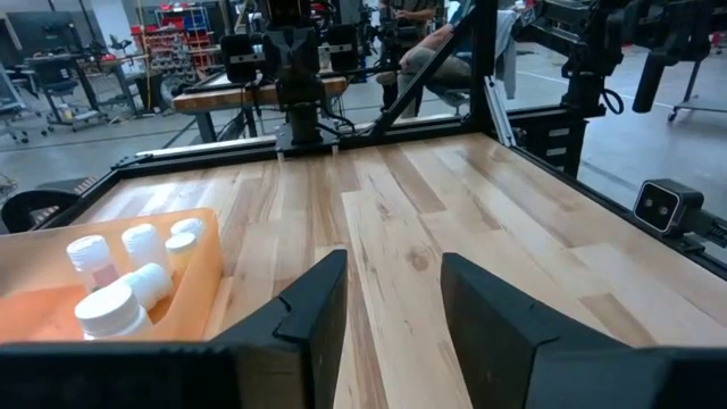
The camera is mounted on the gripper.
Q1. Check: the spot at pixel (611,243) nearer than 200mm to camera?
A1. Nope

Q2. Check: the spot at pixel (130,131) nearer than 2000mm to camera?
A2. Nope

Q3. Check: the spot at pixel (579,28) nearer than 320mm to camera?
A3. Nope

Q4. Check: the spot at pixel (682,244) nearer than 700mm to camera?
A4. Yep

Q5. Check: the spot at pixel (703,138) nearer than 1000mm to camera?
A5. Nope

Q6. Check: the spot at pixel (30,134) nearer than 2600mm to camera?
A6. Nope

